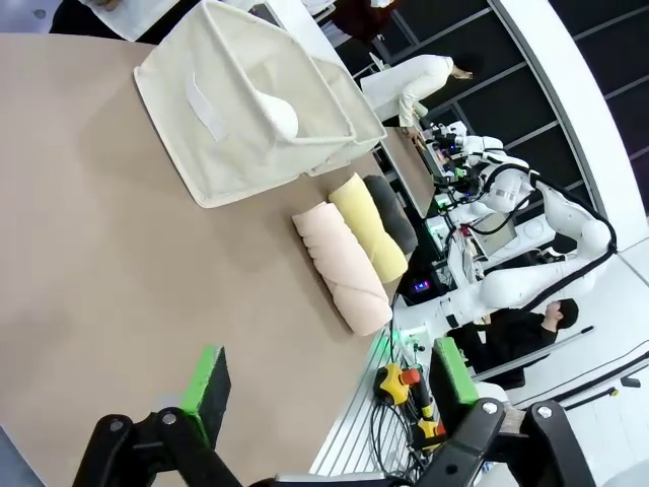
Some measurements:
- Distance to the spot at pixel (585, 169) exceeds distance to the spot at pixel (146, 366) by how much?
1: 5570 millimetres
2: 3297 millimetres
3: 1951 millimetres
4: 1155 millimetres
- 2
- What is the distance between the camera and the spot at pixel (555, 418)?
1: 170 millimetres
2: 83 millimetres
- 2
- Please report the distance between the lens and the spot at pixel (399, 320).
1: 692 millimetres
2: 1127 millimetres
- 2
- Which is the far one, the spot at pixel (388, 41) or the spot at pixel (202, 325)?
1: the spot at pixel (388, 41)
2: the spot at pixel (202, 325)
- 1
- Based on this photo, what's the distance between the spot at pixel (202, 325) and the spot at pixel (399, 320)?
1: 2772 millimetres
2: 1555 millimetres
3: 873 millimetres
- 3
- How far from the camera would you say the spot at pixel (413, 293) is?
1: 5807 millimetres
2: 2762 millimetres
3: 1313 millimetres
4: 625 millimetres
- 2
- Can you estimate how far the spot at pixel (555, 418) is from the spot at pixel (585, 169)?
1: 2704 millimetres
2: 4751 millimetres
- 2
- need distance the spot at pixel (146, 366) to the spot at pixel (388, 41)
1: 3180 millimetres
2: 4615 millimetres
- 2
